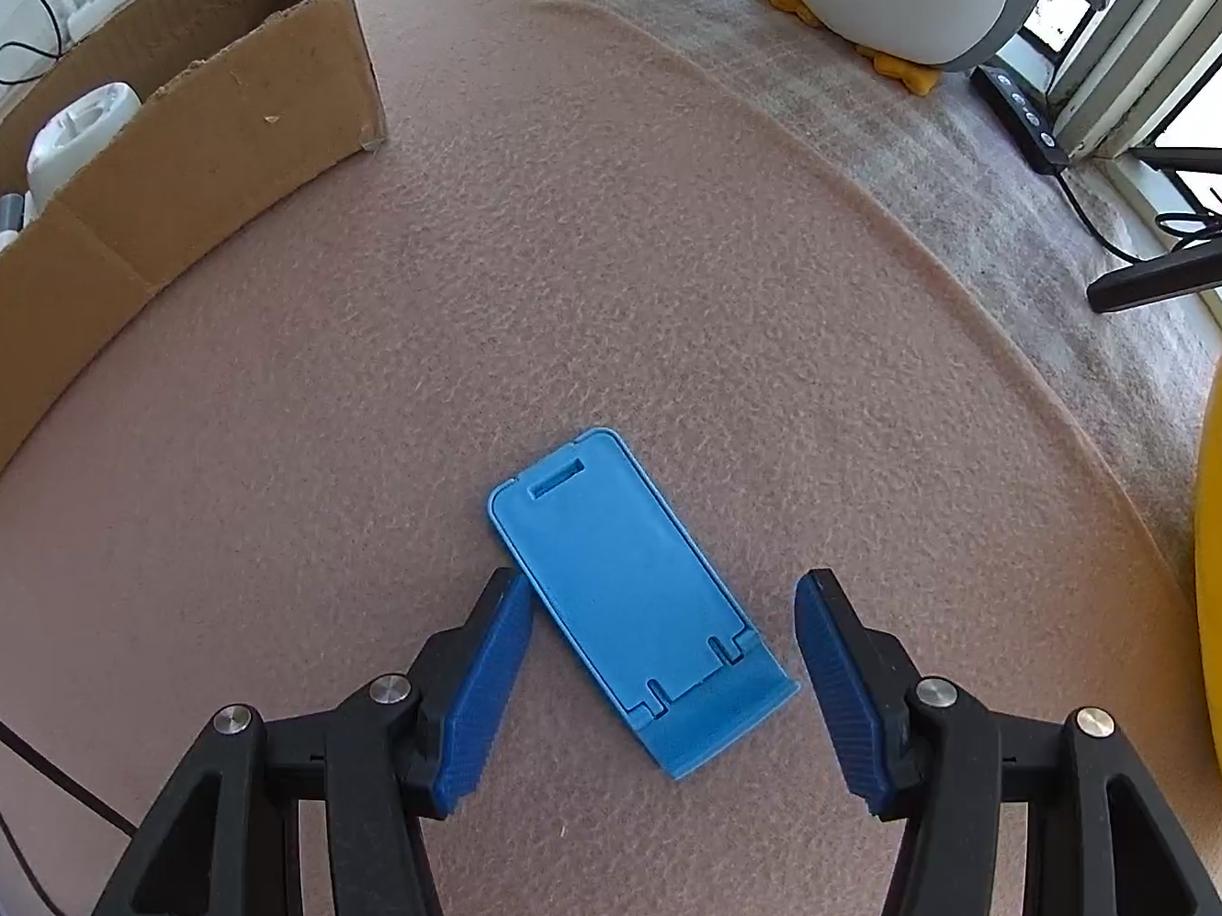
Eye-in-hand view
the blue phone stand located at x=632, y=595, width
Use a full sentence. The true width of the blue phone stand located at x=632, y=595 is 3.6 cm.
